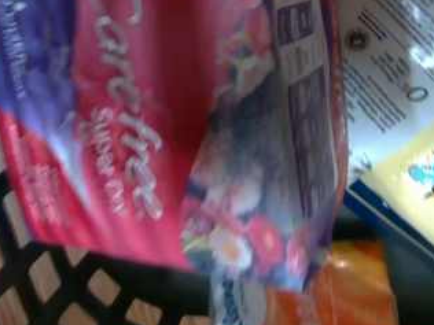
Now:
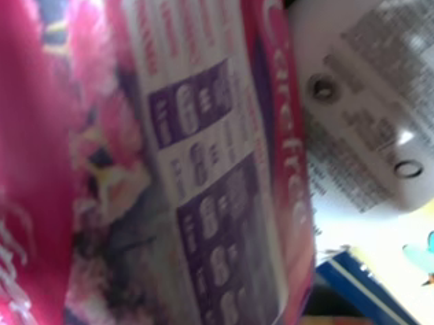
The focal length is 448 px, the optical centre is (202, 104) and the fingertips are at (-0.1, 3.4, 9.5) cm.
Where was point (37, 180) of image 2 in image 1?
[186, 76]
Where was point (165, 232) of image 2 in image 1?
[280, 101]
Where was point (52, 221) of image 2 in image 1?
[193, 107]
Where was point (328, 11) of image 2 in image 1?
out of view
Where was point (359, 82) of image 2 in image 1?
[383, 32]
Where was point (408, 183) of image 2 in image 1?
[417, 105]
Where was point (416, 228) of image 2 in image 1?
[420, 148]
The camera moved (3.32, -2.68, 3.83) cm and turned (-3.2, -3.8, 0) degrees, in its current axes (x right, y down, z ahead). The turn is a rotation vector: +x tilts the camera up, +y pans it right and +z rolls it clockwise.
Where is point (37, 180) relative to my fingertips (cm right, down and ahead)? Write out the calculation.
Same point in image 1: (186, 76)
Lens distortion: small
Without the rotation = (186, 76) rotated by (3.2, 3.8, 0) degrees = (216, 51)
Parallax in x = 216 − 37 = 179 px
Pixels from centre = 216 − 202 = 14 px
Depth = (focal length × move right − pixels from centre × move ahead) ÷ parallax = (448 × 3.32 − 14 × 3.83) ÷ 179 = (1487.36 − 53.62) ÷ 179 = 1433.74 ÷ 179 = 8.0 cm
Right of the camera = (x − centre x) × depth ÷ focal length = (37 − 202) × 8.0 ÷ 448 = -2.9 cm
Down from the camera = (y − centre y) × depth ÷ focal length = (180 − 104) × 8.0 ÷ 448 = 1.4 cm
Offset = (right, down, depth) − fingertips = (-2.9, 1.4, 8.0) − (-0.1, 3.4, 9.5) = (-2.8, -2.0, -1.5) cm
Between the fingers? no
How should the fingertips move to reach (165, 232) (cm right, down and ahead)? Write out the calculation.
Same point in image 1: (280, 101)
Lens distortion: small
Without the rotation = (280, 101) rotated by (3.2, 3.8, 0) degrees = (311, 76)
Parallax in y = 76 − 232 = -156 px
Pixels from centre = 76 − 104 = -28 px
Depth = (focal length × move down − pixels from centre × move ahead) ÷ parallax = (448 × (-2.68) − (-28) × 3.83) ÷ (-156) = (-1200.64 − (-107.24)) ÷ (-156) = -1093.4 ÷ (-156) = 7.0 cm
Right of the camera = (x − centre x) × depth ÷ focal length = (165 − 202) × 7.0 ÷ 448 = -0.6 cm
Down from the camera = (y − centre y) × depth ÷ focal length = (232 − 104) × 7.0 ÷ 448 = 2.0 cm
Offset = (right, down, depth) − fingertips = (-0.6, 2.0, 7.0) − (-0.1, 3.4, 9.5) = (-0.5, -1.4, -2.5) cm
Between the fingers? no
